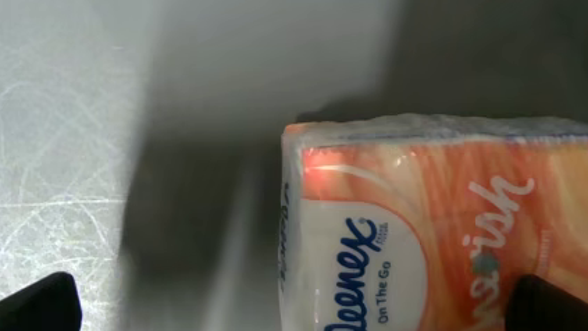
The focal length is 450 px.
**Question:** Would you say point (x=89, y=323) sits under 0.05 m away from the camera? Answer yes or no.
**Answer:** No

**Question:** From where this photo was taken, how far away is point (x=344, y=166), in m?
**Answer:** 0.084 m

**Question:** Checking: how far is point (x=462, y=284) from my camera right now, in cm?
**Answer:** 9.0 cm

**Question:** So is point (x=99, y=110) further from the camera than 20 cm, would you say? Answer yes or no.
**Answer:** No

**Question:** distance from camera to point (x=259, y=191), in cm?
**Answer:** 11.4 cm

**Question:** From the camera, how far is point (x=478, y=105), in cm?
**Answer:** 11.6 cm

